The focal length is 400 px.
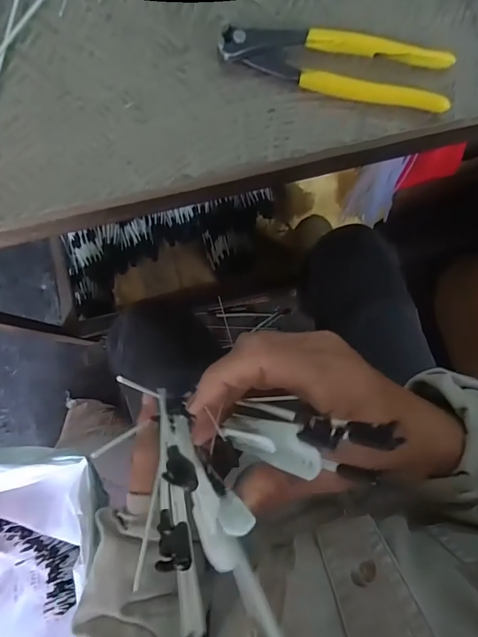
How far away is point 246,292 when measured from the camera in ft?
3.387

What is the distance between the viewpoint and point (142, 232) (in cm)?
88.1

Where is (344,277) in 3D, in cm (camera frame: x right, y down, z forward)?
(13.3, -5.2, 51.1)

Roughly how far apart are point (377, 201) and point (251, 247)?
0.946 feet

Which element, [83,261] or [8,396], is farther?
[8,396]

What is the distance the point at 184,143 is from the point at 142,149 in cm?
3.0

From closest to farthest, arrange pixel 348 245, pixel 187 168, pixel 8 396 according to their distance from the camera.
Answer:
pixel 187 168
pixel 348 245
pixel 8 396

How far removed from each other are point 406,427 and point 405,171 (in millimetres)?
655

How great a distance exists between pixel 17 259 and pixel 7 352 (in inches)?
9.91

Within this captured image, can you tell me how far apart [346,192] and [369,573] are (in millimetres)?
782

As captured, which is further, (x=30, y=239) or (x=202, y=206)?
(x=202, y=206)

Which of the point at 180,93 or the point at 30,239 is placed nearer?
the point at 180,93

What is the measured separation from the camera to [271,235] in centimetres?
96.3

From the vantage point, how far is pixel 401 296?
0.491 meters

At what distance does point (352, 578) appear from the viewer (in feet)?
0.657

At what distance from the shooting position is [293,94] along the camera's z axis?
0.293 m

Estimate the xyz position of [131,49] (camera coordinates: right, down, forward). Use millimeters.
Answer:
(-79, -199, 298)

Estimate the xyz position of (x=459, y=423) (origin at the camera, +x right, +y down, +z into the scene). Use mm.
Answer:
(120, 57, 220)

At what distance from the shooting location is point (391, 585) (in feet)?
0.596

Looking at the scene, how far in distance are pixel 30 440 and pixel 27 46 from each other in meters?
0.997

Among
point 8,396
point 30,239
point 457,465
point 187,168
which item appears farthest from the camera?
point 8,396

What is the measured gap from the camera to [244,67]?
29.3 cm

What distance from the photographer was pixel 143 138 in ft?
0.938
